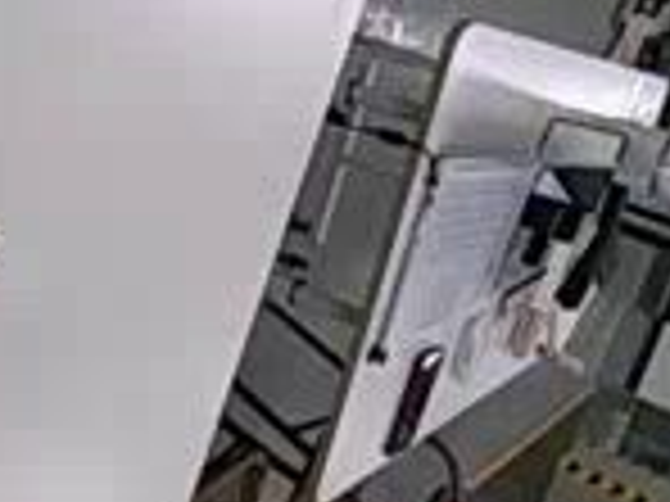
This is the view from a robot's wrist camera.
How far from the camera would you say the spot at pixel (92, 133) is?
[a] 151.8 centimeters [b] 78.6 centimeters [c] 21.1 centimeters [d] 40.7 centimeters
[d]

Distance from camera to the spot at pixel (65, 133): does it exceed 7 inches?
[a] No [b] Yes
[b]

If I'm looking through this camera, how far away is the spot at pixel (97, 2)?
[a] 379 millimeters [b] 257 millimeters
[a]

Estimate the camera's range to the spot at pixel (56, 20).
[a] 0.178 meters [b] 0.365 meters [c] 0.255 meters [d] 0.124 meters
[b]

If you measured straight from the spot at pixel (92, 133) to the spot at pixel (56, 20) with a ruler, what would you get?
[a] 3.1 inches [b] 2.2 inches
[b]

